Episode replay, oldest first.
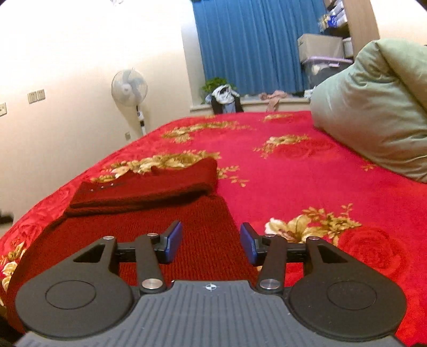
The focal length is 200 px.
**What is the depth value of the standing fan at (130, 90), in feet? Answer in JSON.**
{"result_ft": 6.1}

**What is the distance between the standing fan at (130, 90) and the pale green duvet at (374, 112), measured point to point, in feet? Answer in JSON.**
{"result_ft": 6.8}

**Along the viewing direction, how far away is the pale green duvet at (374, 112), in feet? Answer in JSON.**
{"result_ft": 1.5}

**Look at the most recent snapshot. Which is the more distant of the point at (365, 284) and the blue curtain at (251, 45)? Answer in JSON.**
{"result": "blue curtain at (251, 45)"}

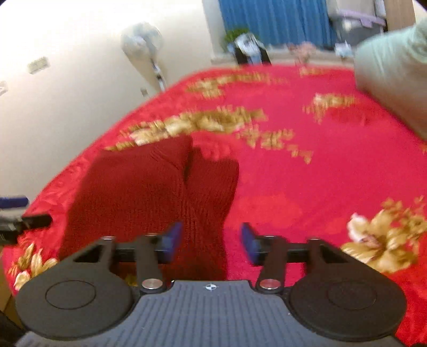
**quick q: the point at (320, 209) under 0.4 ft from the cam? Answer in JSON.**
{"result": false}

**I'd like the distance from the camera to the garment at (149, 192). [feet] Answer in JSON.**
{"result_ft": 0.9}

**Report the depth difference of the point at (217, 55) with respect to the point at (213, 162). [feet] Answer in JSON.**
{"result_ft": 4.7}

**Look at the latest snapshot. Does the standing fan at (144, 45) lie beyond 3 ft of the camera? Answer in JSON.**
{"result": true}

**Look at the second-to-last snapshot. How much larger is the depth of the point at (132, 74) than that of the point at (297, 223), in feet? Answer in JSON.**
{"result_ft": 4.7}

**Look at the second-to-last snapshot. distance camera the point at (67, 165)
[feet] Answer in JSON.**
{"result_ft": 4.7}

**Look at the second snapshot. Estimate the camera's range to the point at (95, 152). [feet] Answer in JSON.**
{"result_ft": 2.0}

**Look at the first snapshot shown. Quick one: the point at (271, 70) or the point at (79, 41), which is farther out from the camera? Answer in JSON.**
{"result": "point at (271, 70)"}

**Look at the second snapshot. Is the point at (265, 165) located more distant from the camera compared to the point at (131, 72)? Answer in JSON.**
{"result": false}

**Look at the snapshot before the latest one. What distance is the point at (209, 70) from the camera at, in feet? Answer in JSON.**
{"result_ft": 8.0}

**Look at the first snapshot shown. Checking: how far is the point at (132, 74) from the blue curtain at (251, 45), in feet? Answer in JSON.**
{"result_ft": 5.0}

